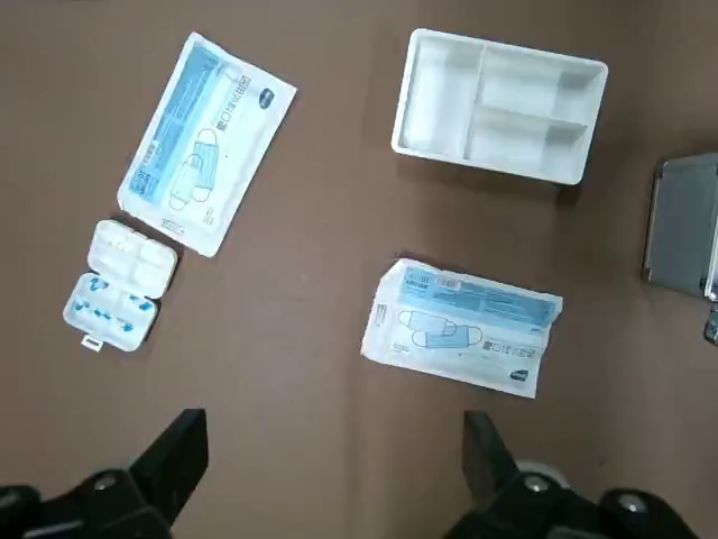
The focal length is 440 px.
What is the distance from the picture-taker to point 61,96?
558 mm

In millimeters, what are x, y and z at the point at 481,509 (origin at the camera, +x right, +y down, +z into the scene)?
(23, 44, 82)

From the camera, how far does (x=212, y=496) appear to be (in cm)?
63.6

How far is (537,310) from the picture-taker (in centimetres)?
57.2

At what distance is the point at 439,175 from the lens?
1.840 feet

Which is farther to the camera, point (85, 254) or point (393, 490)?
point (393, 490)

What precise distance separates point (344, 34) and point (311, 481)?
607 mm

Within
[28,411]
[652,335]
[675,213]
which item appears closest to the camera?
[675,213]

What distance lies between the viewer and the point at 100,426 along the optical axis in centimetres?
62.3

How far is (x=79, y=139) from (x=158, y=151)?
114 millimetres

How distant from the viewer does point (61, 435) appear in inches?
24.69

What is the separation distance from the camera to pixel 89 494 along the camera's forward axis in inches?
3.64

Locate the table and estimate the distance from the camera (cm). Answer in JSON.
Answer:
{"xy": [314, 201], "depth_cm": 56.9}

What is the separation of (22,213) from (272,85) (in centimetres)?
37.9

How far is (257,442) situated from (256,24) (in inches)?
22.04

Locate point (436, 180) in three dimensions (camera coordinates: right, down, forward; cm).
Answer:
(9.8, -12.3, 56.1)

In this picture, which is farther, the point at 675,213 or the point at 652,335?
the point at 652,335

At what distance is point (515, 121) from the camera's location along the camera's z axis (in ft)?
1.795
